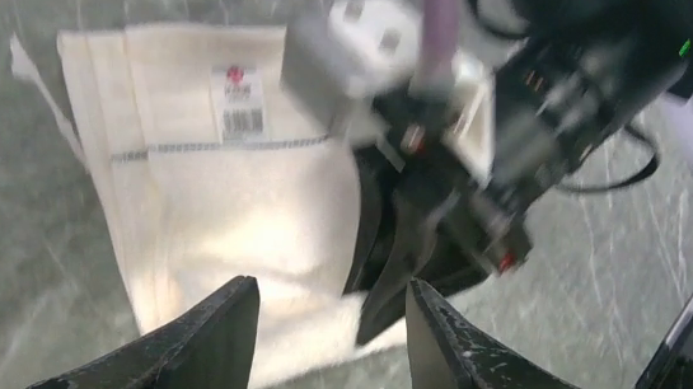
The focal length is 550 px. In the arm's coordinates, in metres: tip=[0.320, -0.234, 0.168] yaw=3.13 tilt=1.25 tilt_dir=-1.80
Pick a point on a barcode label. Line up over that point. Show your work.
Barcode label: at (244, 121)
Going straight down, the gripper lands at: (169, 335)
Error right in the image ~ 0.024 m
Error up in the image ~ 0.119 m
Image right, in the arm's axes = (cos(yaw), sin(yaw)) = (cos(3.13), sin(3.13)) = (-1.000, 0.012)
Image up, in the arm's axes = (-sin(yaw), cos(yaw)) = (-0.012, -1.000)
Move = error right * image right + error up * image up = 0.024 * (-1.000, 0.012) + 0.119 * (-0.012, -1.000) = (-0.025, -0.119) m
Goal = tip + move = (0.320, -0.234) + (-0.025, -0.119) = (0.295, -0.353) m
Length of the move = sqrt((-0.025)**2 + (-0.119)**2) = 0.122 m
Lined up to begin with (within 0.02 m)? 0.122 >= 0.02, so no
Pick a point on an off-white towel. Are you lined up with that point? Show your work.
Off-white towel: at (225, 181)
Going straight down, the gripper lands at: (169, 335)
Error right in the image ~ 0.016 m
Error up in the image ~ 0.082 m
Image right, in the arm's axes = (cos(yaw), sin(yaw)) = (cos(3.13), sin(3.13)) = (-1.000, 0.012)
Image up, in the arm's axes = (-sin(yaw), cos(yaw)) = (-0.012, -1.000)
Move = error right * image right + error up * image up = 0.016 * (-1.000, 0.012) + 0.082 * (-0.012, -1.000) = (-0.017, -0.082) m
Goal = tip + move = (0.320, -0.234) + (-0.017, -0.082) = (0.303, -0.316) m
Length of the move = sqrt((-0.017)**2 + (-0.082)**2) = 0.084 m
Lined up (within 0.02 m)? 0.084 >= 0.02, so no
